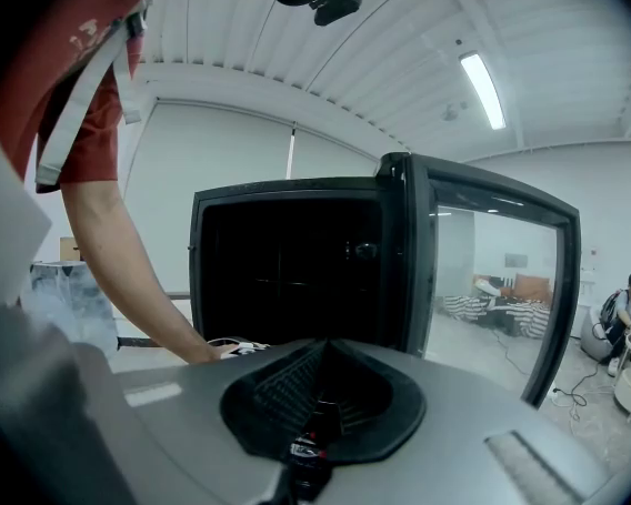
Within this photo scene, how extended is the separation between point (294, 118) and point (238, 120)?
68.1 cm

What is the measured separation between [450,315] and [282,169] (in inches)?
81.58

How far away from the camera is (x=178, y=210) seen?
1.39m

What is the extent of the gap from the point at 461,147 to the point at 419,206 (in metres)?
3.46

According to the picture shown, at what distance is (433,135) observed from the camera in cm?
196.5

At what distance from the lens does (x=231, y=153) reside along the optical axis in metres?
1.58

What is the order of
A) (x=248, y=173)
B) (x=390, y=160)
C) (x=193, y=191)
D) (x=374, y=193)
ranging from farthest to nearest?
(x=248, y=173) > (x=193, y=191) > (x=374, y=193) > (x=390, y=160)

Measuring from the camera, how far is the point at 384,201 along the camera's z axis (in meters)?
0.21

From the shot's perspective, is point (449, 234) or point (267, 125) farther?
point (267, 125)

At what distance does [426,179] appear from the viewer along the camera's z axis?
0.14 metres

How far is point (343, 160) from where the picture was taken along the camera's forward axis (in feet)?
7.33

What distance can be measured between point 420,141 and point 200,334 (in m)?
3.38

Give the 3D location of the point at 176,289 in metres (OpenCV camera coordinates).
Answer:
(-1.411, 0.355, 1.422)

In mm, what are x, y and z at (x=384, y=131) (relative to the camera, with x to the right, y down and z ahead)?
(1047, -1908, 2173)

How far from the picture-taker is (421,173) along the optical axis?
0.14 meters

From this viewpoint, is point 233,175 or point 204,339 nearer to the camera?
point 204,339

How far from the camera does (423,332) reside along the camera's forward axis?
147 millimetres

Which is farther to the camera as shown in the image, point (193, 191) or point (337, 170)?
point (337, 170)

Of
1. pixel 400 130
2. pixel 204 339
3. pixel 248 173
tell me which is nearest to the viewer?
pixel 204 339

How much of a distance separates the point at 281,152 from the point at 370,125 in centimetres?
143.4

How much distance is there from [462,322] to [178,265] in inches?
78.70

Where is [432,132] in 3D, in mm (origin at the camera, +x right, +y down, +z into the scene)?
(1743, -1862, 1901)

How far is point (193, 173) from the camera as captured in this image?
1425 mm
